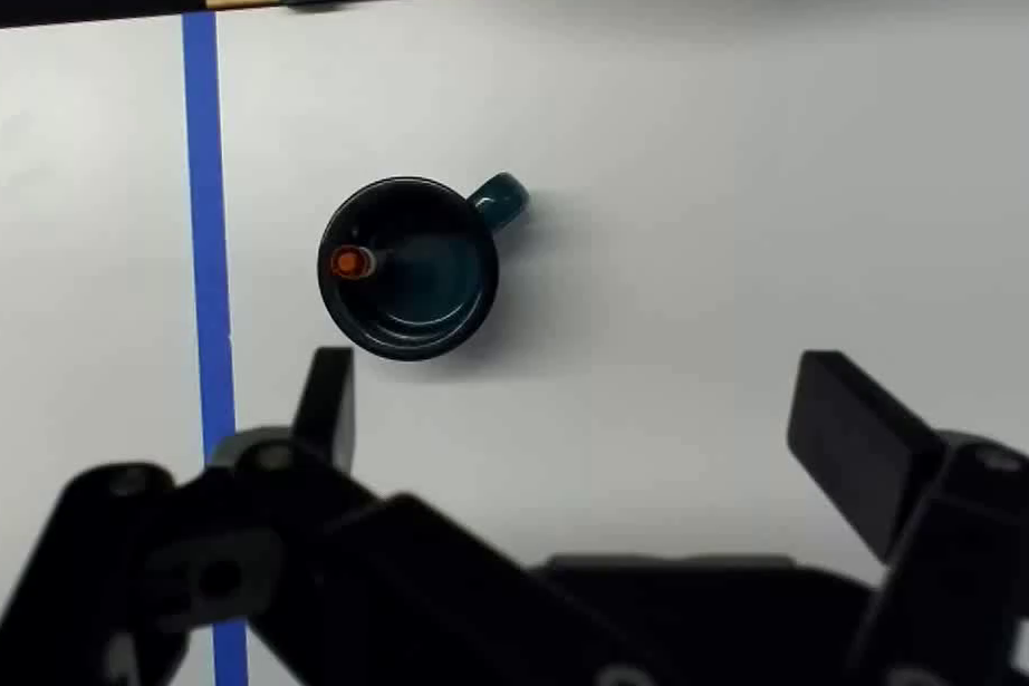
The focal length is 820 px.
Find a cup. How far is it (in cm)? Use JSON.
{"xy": [410, 293], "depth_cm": 54.2}
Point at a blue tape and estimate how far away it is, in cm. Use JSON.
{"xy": [202, 51], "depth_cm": 56.2}
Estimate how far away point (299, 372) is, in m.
0.561
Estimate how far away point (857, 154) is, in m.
0.521
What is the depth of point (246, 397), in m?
0.566
